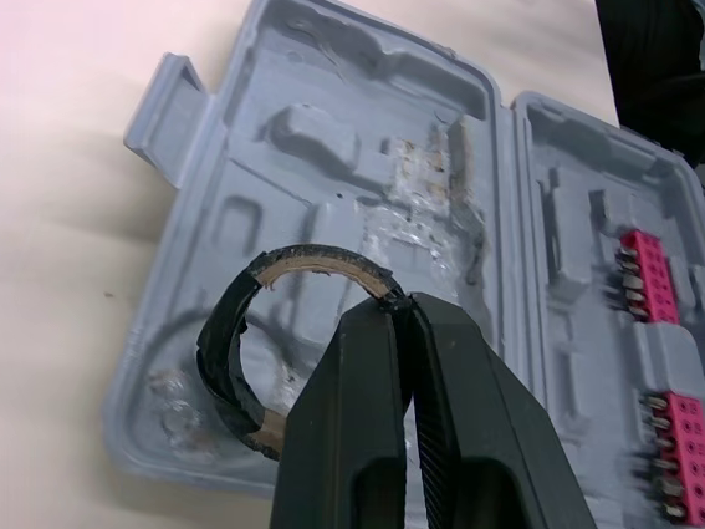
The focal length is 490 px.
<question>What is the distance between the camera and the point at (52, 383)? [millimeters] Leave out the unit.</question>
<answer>134</answer>
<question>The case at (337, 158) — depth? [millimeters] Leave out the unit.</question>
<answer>186</answer>
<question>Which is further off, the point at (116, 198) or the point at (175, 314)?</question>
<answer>point at (116, 198)</answer>
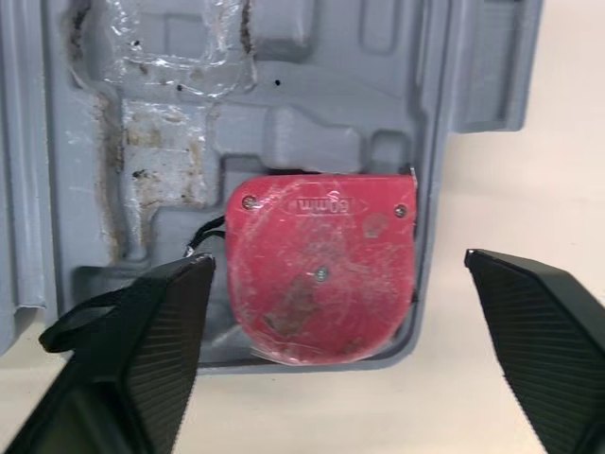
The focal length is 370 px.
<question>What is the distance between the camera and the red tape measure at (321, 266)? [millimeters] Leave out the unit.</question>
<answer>114</answer>
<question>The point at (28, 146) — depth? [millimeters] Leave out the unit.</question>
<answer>106</answer>
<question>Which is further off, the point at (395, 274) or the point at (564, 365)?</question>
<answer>point at (395, 274)</answer>
